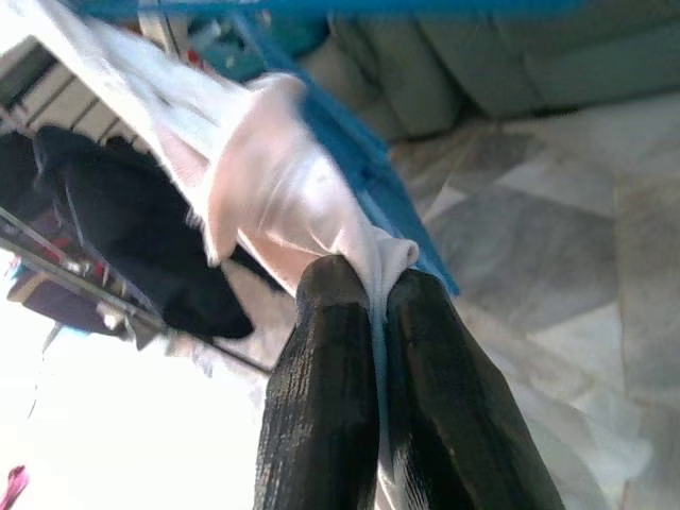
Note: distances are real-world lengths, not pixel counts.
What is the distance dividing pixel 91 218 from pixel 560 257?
825mm

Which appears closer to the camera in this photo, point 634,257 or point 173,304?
point 173,304

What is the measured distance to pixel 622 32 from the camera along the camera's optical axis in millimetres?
816

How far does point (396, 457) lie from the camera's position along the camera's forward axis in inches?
2.67

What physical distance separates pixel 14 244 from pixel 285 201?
1.255 m

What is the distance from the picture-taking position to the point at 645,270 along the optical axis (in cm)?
77.7

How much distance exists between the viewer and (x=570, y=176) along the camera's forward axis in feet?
3.148

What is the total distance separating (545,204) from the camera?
95.5cm

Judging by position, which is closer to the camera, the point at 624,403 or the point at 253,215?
the point at 253,215

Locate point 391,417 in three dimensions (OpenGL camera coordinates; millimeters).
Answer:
(8, -27, -71)

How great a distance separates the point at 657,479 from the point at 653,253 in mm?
391

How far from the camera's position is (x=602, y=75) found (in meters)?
0.907

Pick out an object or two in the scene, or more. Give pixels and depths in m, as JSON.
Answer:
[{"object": "white cloth", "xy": [277, 181], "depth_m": 0.104}]

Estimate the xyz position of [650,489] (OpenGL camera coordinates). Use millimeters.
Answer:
(435, -332, -602)

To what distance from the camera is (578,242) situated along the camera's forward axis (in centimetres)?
86.2

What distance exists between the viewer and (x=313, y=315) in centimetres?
7.0

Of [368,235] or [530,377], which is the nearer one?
[368,235]

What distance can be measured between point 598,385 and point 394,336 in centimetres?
79.4
